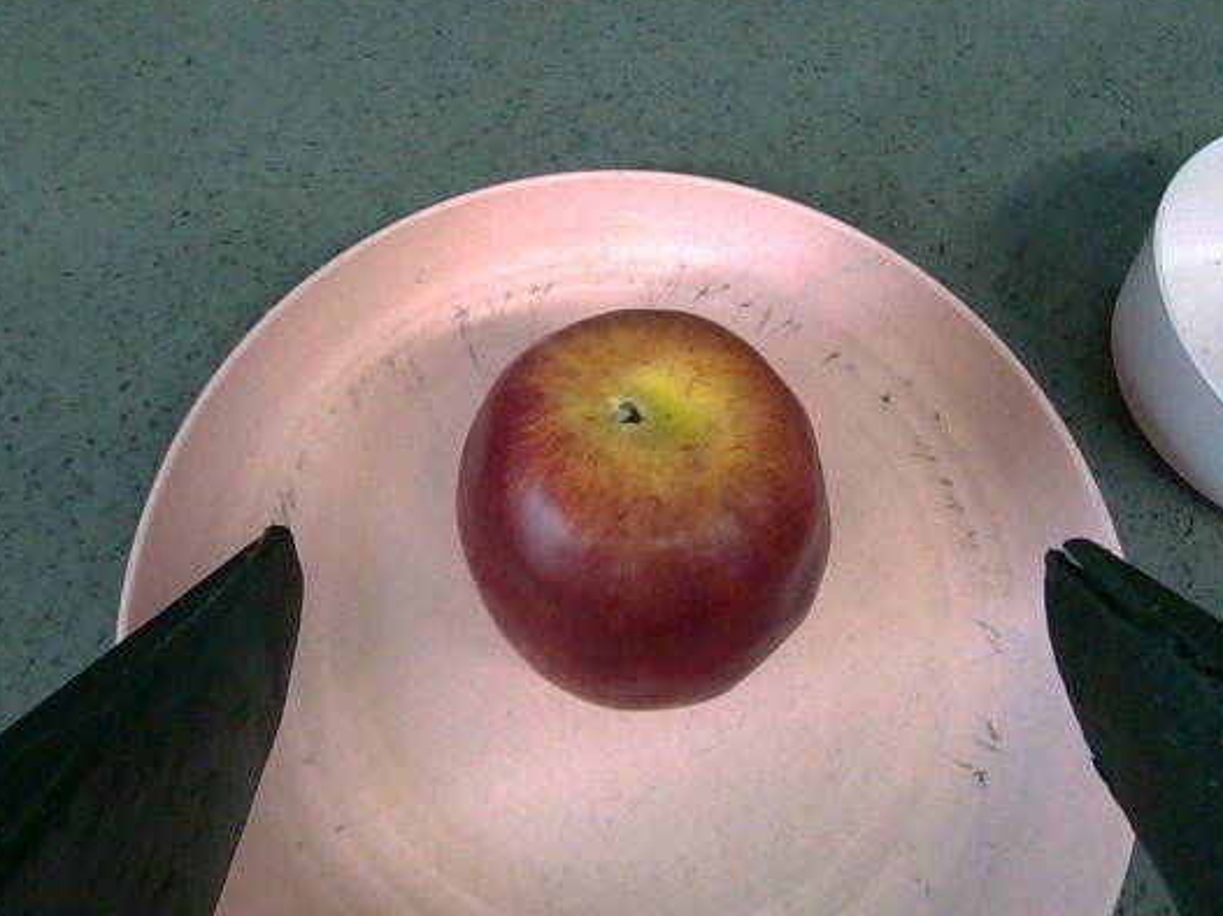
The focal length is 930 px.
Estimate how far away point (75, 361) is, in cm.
26.0
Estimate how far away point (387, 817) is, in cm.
20.2
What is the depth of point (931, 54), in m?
0.33
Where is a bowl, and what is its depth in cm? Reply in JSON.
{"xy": [1219, 312], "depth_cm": 26.7}
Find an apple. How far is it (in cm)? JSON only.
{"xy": [645, 507], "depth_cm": 16.4}
